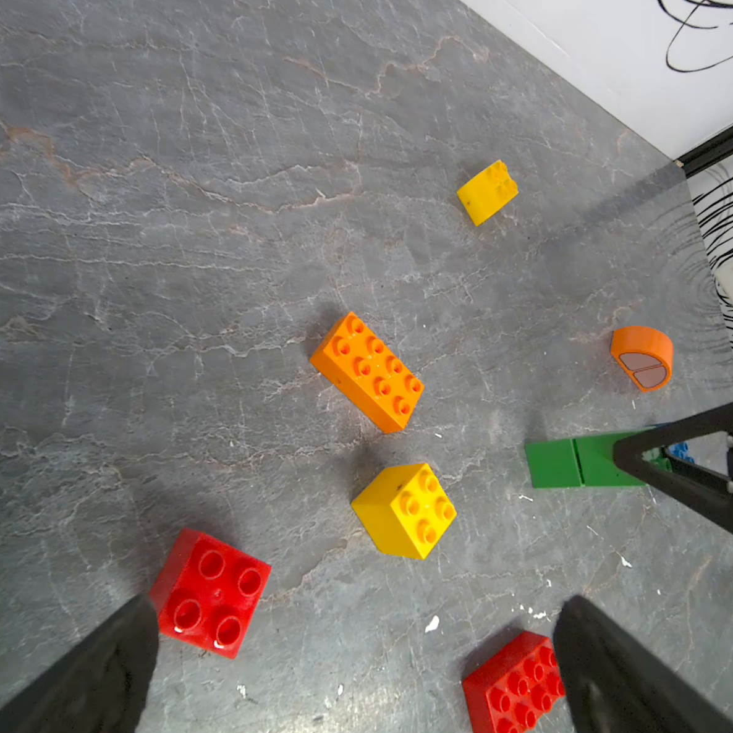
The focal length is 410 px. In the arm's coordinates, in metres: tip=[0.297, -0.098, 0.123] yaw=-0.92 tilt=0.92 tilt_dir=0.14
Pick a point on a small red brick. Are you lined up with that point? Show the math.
Small red brick: pixel (211, 591)
Where the gripper would land if lowered straight down: (254, 571)
Offset right in the image ~ -0.015 m
Offset up in the image ~ -0.005 m
Image right, in the arm's axes = (cos(yaw), sin(yaw)) = (cos(-0.92), sin(-0.92)) = (0.606, -0.796)
Image up, in the arm's axes = (-sin(yaw), cos(yaw)) = (0.796, 0.606)
Move = offset right * image right + offset up * image up = -0.015 * (0.606, -0.796) + (-0.005) * (0.796, 0.606) = (-0.013, 0.009) m
Goal = tip + move = (0.297, -0.098) + (-0.013, 0.009) = (0.284, -0.089) m
Distance to move = sqrt((-0.013)**2 + 0.009**2) = 0.016 m
Lined up (within 0.02 m)? 0.016 < 0.02, so yes
